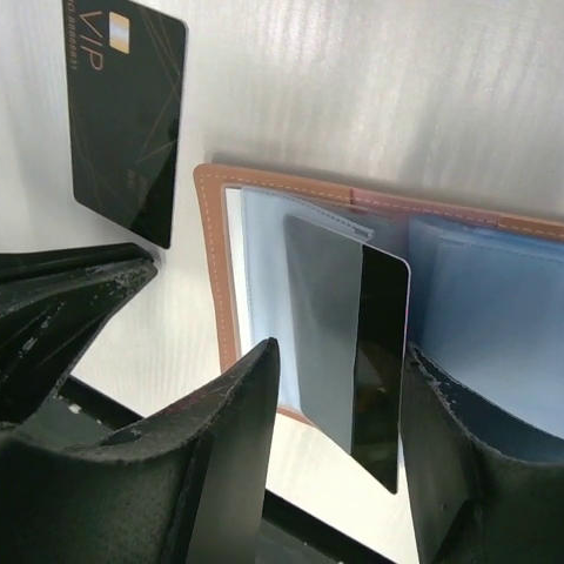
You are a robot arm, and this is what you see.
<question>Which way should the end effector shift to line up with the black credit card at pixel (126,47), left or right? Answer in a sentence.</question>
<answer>It's left for the black credit card at pixel (126,47).</answer>
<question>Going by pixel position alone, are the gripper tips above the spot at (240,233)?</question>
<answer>No.</answer>
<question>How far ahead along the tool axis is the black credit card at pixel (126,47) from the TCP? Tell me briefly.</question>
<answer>Something like 0.081 meters.</answer>
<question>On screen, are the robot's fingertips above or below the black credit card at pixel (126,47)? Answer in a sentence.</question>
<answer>The robot's fingertips appear below the black credit card at pixel (126,47) in the image.</answer>
